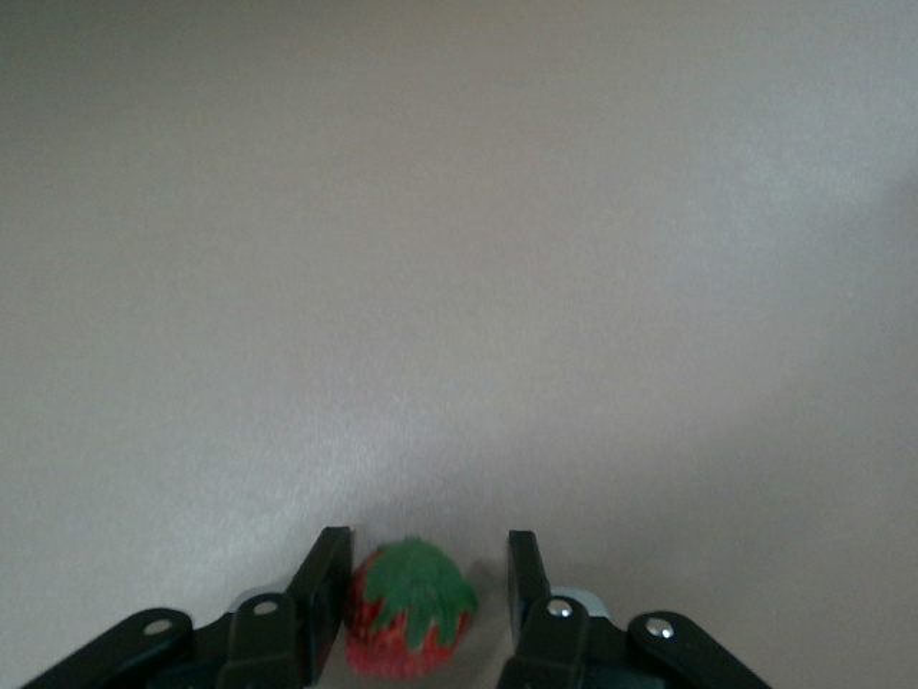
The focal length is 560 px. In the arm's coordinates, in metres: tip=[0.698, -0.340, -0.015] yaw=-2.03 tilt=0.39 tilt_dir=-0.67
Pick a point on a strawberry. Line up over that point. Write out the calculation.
Strawberry: pixel (409, 609)
Where the gripper would land: (428, 561)
Offset right in the picture ≈ -0.005 m
Offset up in the picture ≈ -0.008 m
Picture right, in the arm's axes = (cos(yaw), sin(yaw)) = (cos(-2.03), sin(-2.03)) = (-0.443, -0.896)
Picture up, in the arm's axes = (-sin(yaw), cos(yaw)) = (0.896, -0.443)
Move = offset right * picture right + offset up * picture up = -0.005 * (-0.443, -0.896) + (-0.008) * (0.896, -0.443) = (-0.005, 0.008) m
Target = tip + move = (0.698, -0.340) + (-0.005, 0.008) = (0.693, -0.332) m
Length of the move = sqrt((-0.005)^2 + 0.008^2) = 0.009 m
Lined up already (within 0.02 m)? 0.009 < 0.02, so yes
